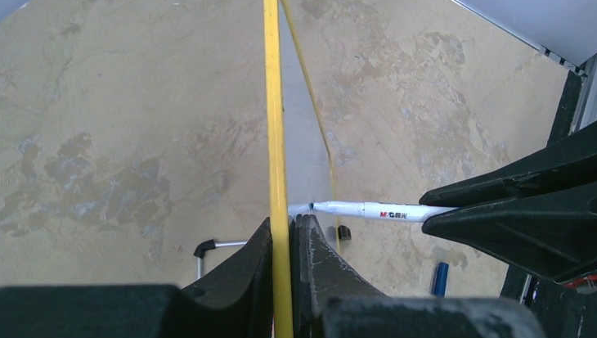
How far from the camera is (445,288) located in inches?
16.12

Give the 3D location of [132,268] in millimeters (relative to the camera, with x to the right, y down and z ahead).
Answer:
(-172, 104, 371)

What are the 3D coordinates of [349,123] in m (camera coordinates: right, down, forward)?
(0.068, -0.060, 0.465)

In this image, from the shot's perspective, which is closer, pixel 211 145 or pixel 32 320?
pixel 32 320

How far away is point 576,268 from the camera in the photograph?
0.561 ft

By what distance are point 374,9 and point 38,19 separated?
0.46m

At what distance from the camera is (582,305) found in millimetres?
416

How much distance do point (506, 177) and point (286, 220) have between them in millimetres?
127

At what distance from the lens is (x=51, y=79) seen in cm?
42.7

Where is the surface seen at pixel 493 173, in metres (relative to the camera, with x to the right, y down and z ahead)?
(0.106, 0.003, 0.187)

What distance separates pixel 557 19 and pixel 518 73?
130 millimetres

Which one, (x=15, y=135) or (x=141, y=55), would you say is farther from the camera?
(x=141, y=55)

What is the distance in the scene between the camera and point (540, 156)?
0.18 m

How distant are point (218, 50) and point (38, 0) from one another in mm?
237

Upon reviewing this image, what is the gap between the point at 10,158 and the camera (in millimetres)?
391

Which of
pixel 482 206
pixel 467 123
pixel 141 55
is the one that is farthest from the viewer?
pixel 467 123

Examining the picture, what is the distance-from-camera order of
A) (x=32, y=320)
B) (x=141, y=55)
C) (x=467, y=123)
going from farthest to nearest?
(x=467, y=123)
(x=141, y=55)
(x=32, y=320)

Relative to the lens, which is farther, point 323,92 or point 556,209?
point 323,92

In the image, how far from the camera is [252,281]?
8.5 centimetres

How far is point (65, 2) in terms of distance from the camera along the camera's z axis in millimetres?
464

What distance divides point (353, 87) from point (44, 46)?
39.6 centimetres

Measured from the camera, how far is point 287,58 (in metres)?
0.17

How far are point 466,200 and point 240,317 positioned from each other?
16.1cm
